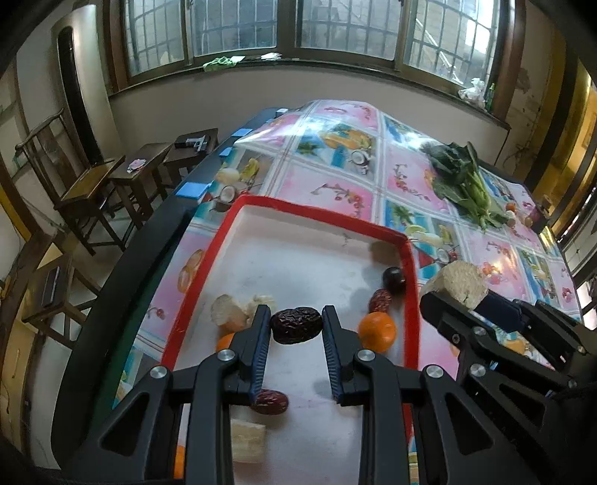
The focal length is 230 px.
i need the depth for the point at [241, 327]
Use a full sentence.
The point at [241, 327] sits 17.0 cm from the camera.
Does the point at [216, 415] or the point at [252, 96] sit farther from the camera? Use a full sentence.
Measured from the camera, the farther of the point at [216, 415] and the point at [252, 96] is the point at [252, 96].
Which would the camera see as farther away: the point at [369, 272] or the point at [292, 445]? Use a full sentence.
Between the point at [369, 272] and the point at [292, 445], the one lying at greater depth is the point at [369, 272].
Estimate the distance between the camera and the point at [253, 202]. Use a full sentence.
The distance between the lens and the point at [253, 202] is 24.0 cm.
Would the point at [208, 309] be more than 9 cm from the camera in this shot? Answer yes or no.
yes
